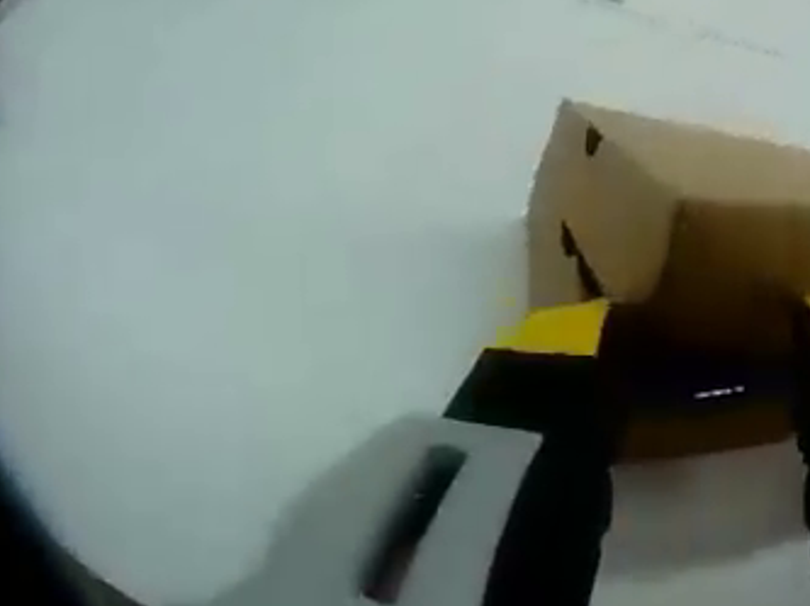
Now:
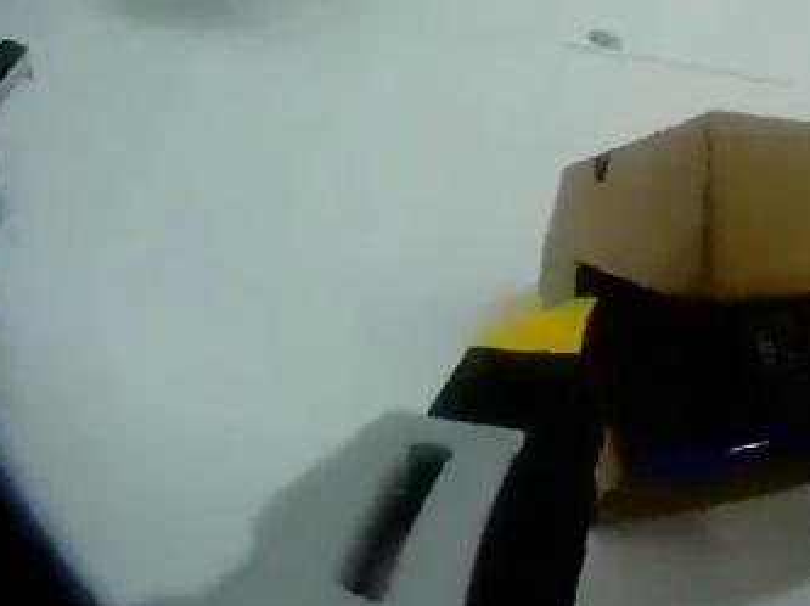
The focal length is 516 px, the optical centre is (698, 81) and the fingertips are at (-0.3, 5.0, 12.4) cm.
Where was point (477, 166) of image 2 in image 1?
[476, 104]
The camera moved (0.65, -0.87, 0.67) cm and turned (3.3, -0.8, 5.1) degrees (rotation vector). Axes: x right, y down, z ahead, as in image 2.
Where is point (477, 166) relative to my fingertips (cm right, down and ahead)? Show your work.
In image 1: (476, 104)
Lens distortion: too large to triangulate
Depth by eye ≈ 34.2 cm
Right of the camera ≈ -15.9 cm
Down from the camera ≈ 6.1 cm
From the fingertips = (right, down, depth) − fingertips = (-15.9, 6.1, 34.2) − (-0.3, 5.0, 12.4) = (-15.6, 1.1, 21.8) cm
Between the fingers? no
